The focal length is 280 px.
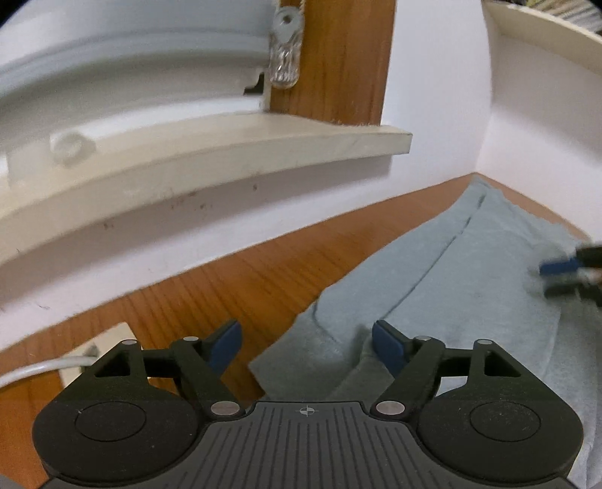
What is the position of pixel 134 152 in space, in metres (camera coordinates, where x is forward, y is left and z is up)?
(0.148, 0.111, 0.066)

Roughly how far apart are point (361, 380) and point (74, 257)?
0.208 metres

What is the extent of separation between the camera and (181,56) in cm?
18.7

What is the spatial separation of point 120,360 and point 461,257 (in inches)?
12.08

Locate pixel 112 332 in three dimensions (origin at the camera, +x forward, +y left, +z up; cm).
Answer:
(16.5, 14.3, -5.7)

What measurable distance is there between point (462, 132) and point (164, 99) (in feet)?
1.934

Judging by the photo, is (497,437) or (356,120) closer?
(497,437)

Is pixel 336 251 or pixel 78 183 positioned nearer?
pixel 78 183

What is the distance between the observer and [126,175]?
12.6 cm

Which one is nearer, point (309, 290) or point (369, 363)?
point (369, 363)

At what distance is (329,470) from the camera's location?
4.0 centimetres

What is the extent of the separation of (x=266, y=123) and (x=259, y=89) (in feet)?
0.319

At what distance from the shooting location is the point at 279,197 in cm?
26.9

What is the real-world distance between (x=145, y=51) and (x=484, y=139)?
2.718ft

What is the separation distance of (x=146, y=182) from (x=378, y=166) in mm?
298

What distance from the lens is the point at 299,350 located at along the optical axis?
0.532 ft

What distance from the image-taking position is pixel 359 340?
6.62 inches

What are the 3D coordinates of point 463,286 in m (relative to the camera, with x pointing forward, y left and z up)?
(0.233, -0.148, -0.030)

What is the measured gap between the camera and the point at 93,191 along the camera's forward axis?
0.379 ft

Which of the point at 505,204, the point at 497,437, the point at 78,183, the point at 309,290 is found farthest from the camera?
the point at 505,204

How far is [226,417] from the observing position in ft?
0.186

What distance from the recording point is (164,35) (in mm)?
161

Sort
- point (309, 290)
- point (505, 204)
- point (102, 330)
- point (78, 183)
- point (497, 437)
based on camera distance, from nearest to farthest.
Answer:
1. point (497, 437)
2. point (78, 183)
3. point (102, 330)
4. point (309, 290)
5. point (505, 204)
